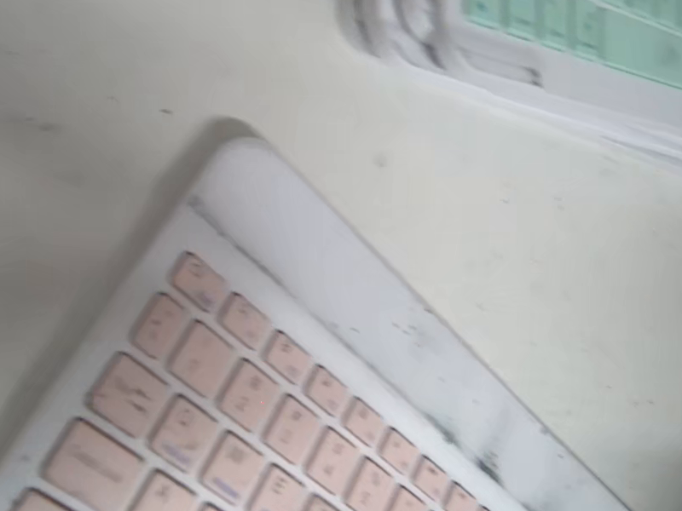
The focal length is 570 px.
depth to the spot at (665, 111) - 224 mm
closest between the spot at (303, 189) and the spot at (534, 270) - the spot at (303, 189)
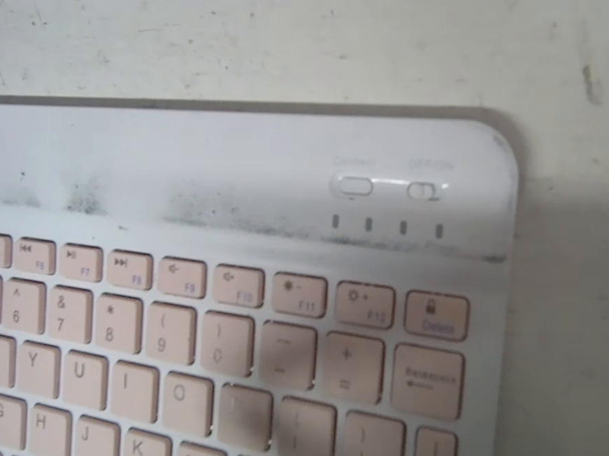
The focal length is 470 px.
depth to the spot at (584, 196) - 98 mm
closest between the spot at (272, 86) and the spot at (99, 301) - the spot at (272, 86)
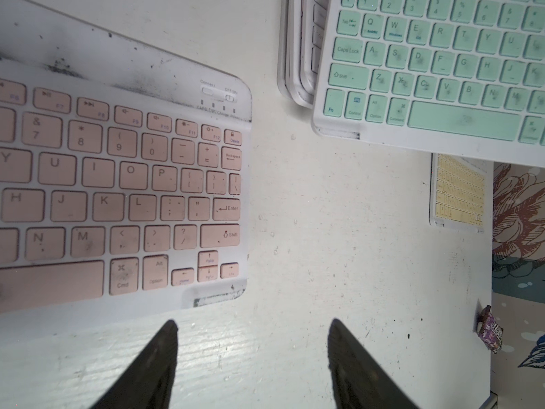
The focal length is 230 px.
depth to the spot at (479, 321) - 505 mm
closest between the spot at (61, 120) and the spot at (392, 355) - the spot at (61, 120)
